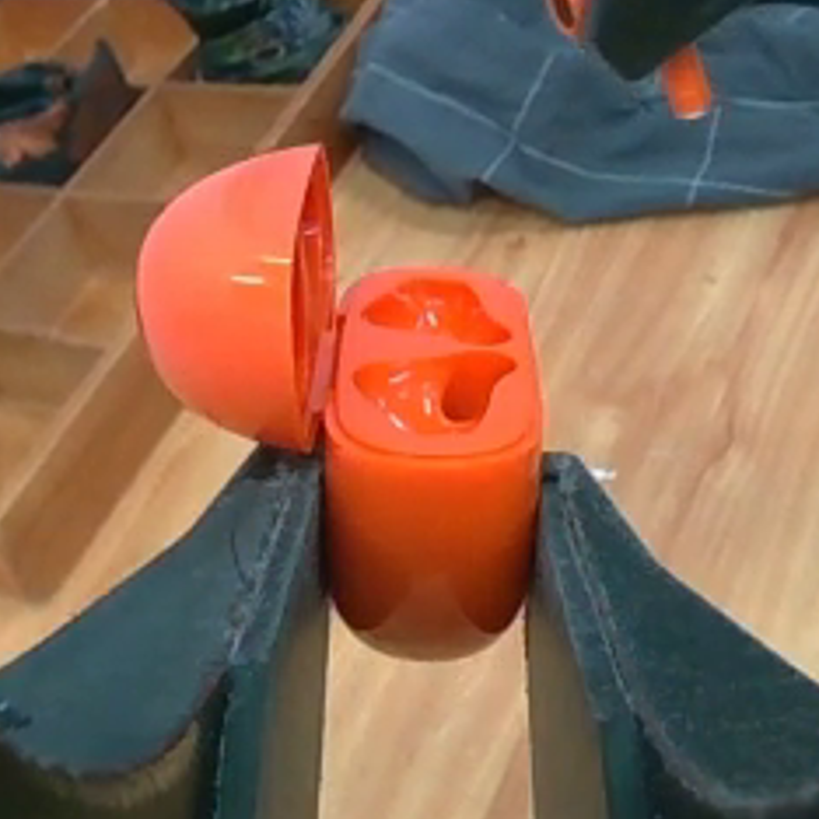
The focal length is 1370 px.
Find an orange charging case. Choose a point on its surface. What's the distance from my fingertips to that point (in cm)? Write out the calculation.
Where the fingertips would meet: at (431, 470), depth ~ 14.9 cm
Orange charging case: at (411, 376), depth ~ 12.7 cm
Forward = object depth - fingertip depth = 12.7 - 14.9 = -2.2 cm
Right of the fingertips ~ -0.2 cm
Down from the fingertips ~ -1.1 cm
Total distance = sqrt(forward**2 + right**2 + down**2) = sqrt((-2.2)**2 + (-0.2)**2 + (-1.1)**2) = 2.5 cm
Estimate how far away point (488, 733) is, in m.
0.419
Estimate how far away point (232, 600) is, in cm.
9.6
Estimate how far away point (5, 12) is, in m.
0.789
